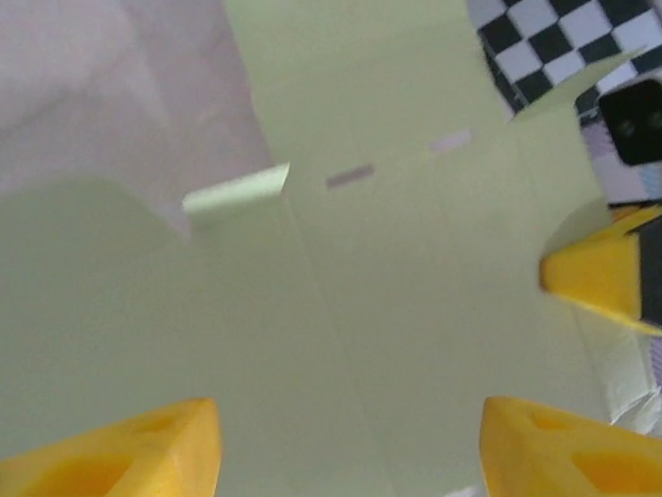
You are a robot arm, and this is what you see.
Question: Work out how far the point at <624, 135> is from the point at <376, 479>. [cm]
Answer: Best guess: 20.5 centimetres.

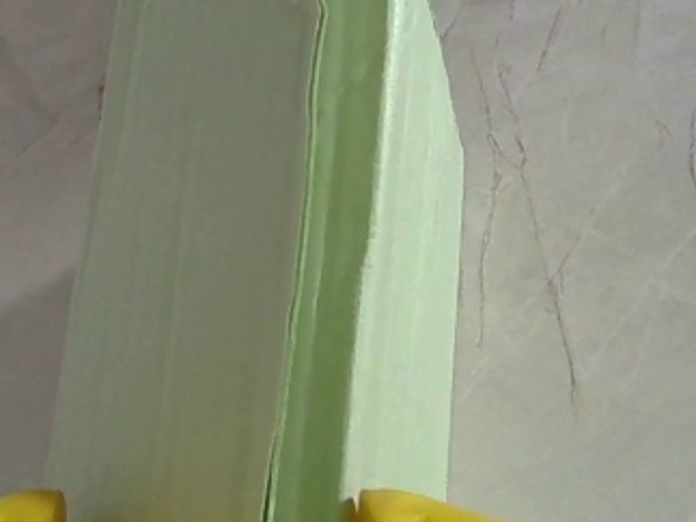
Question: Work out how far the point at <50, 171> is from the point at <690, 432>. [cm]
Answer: Best guess: 16.8 centimetres.

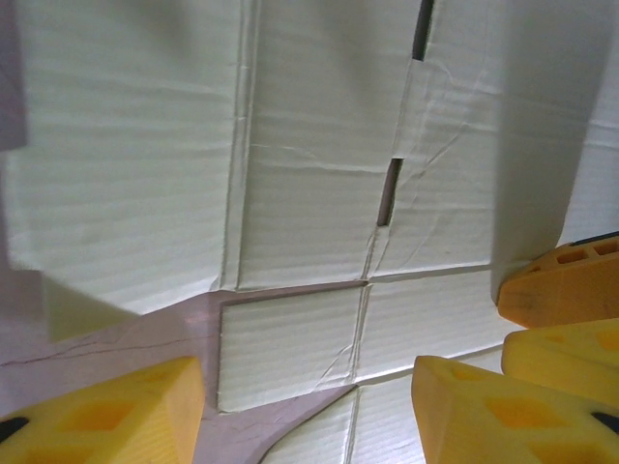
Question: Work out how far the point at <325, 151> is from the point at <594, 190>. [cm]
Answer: Best guess: 13.3 centimetres.

